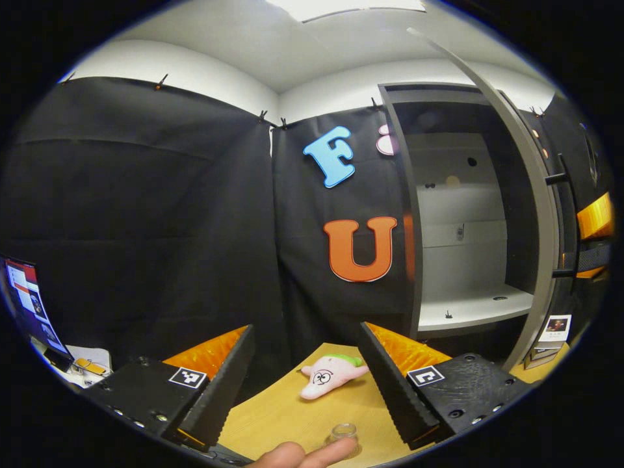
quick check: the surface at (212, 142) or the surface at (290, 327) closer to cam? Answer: the surface at (212, 142)
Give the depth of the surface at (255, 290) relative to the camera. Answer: 85.1 cm
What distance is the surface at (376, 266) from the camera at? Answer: 77.8 cm
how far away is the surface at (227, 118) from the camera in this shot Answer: 81.0 cm
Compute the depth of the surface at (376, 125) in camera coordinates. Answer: 88.4 cm
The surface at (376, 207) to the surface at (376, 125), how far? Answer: 51.2 cm
